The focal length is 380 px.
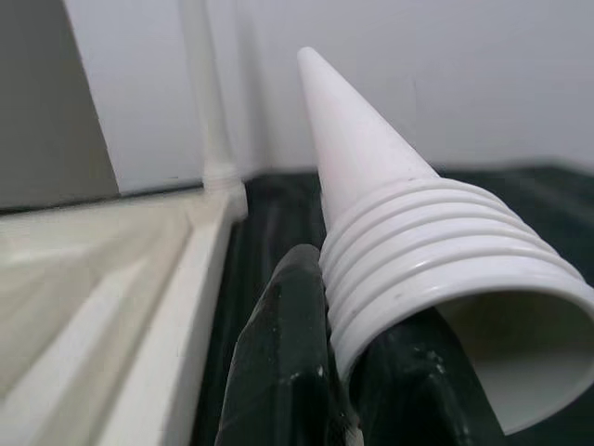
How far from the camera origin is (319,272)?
6.8 cm

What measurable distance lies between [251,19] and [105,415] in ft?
1.611

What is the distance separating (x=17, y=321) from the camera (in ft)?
1.027

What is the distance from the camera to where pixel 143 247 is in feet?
1.383

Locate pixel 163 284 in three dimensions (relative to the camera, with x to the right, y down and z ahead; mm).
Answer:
(-117, 59, 332)

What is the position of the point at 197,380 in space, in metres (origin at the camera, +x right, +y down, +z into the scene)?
(-0.061, 0.100, 0.231)

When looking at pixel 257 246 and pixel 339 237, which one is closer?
pixel 339 237

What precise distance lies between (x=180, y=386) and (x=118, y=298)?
0.159 meters

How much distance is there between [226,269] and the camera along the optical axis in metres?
0.369

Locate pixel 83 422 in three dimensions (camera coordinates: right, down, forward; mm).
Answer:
(-109, 105, 193)

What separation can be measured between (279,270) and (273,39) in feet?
1.684

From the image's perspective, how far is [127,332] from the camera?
271 mm

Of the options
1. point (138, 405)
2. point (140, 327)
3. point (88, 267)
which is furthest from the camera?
point (88, 267)

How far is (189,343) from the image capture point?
9.57 inches

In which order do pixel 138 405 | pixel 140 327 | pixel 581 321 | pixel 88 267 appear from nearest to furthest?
pixel 581 321
pixel 138 405
pixel 140 327
pixel 88 267

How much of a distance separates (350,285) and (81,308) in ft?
1.104

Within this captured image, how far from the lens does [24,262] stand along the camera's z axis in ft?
1.339

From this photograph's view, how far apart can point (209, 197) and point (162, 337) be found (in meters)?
0.214

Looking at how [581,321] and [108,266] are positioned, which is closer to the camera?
[581,321]

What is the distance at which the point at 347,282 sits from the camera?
0.062m

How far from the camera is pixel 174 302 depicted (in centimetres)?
29.7

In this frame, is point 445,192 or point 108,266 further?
point 108,266

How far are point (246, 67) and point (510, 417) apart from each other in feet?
1.759
